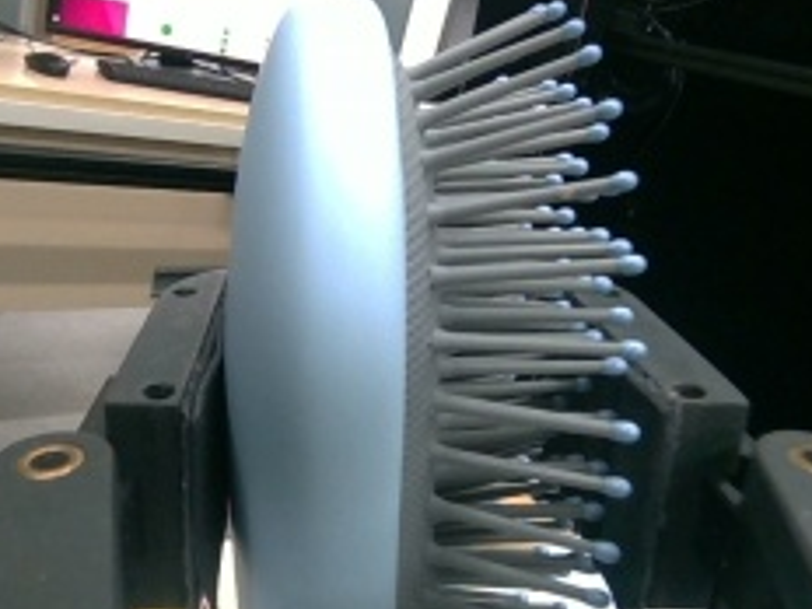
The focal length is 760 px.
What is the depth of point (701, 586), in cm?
7.9
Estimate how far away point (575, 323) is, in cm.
8.6
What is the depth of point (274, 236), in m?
0.075
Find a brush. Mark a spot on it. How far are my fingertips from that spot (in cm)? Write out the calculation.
Where the fingertips would meet: pixel (377, 337), depth ~ 11.4 cm
Brush: pixel (421, 348), depth ~ 7.6 cm
Forward = object depth - fingertip depth = 7.6 - 11.4 = -3.8 cm
Right of the fingertips ~ 0.1 cm
Down from the fingertips ~ -0.1 cm
Distance = sqrt(forward**2 + right**2 + down**2) = sqrt((-3.8)**2 + 0.1**2 + (-0.1)**2) = 3.8 cm
